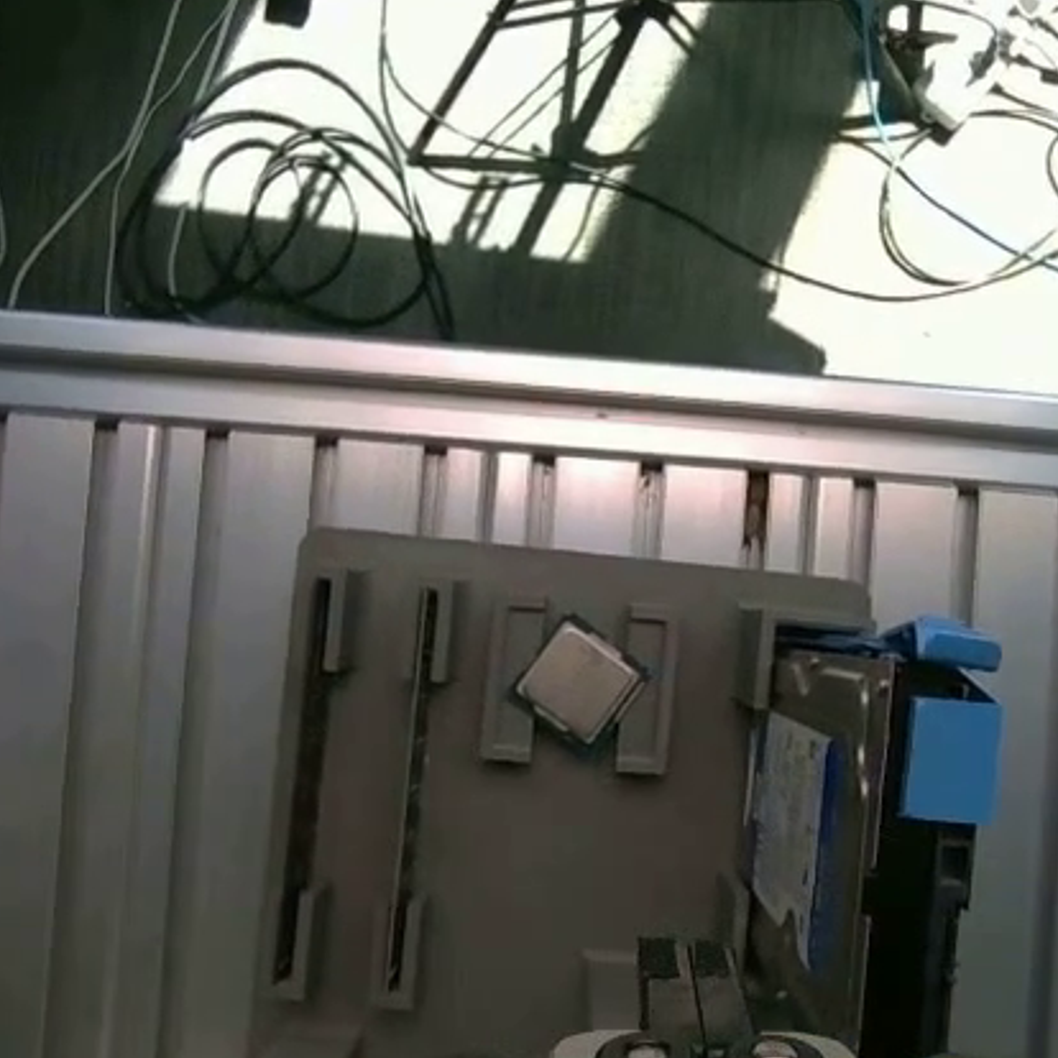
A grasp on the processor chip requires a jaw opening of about 3.6 centimetres.
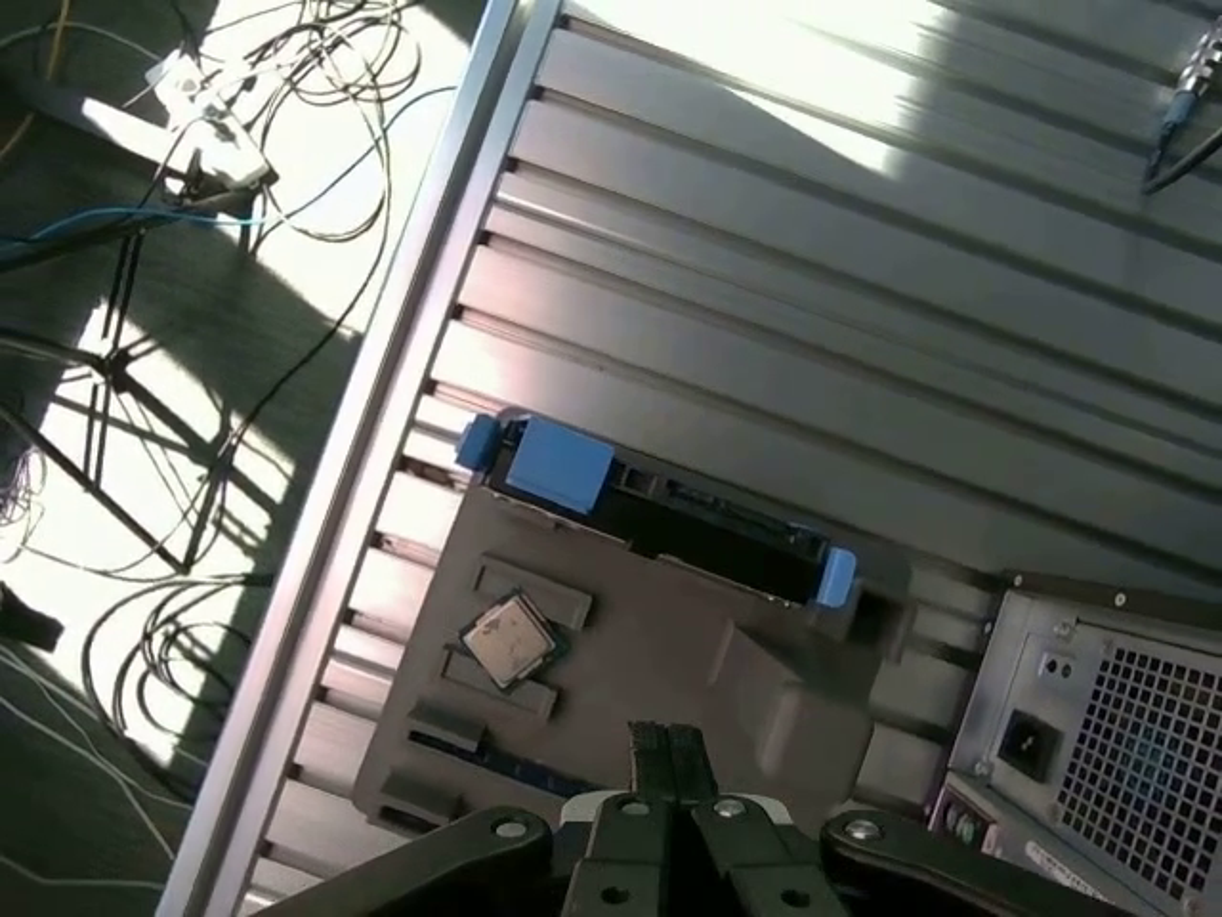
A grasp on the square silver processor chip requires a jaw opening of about 3.5 centimetres.
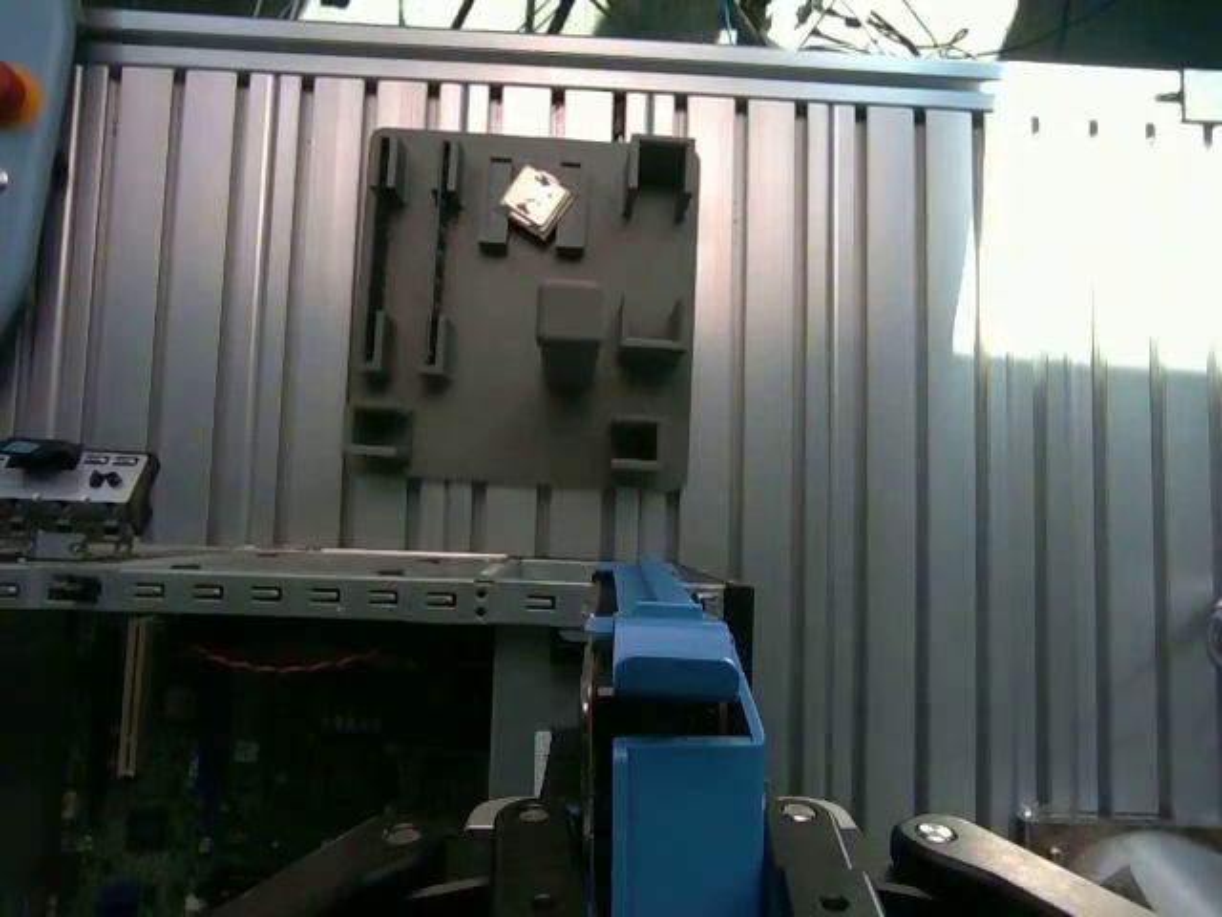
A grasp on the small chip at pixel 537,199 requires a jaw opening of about 3.6 centimetres.
